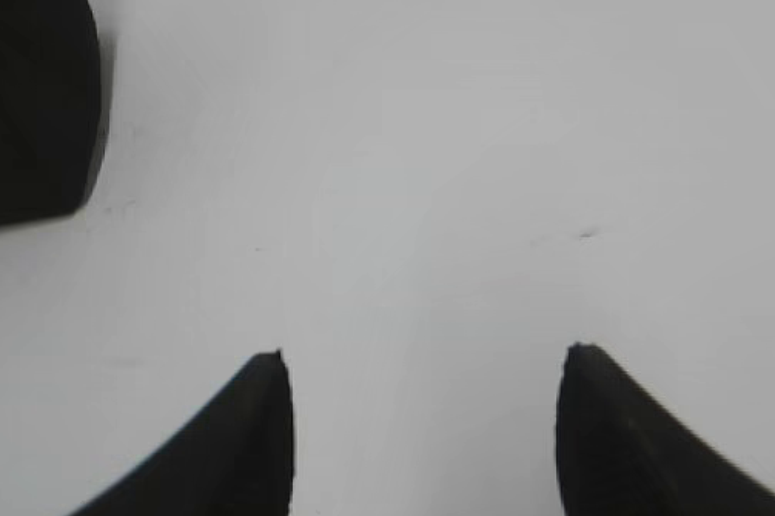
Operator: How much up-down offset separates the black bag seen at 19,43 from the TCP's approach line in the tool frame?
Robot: Up: 1.2 cm
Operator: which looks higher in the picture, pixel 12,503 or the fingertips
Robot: The fingertips
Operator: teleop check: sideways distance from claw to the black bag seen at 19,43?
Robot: Left: 19.4 cm
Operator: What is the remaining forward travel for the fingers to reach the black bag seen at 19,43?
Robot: ~28.8 cm
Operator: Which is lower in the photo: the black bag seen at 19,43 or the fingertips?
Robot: The fingertips
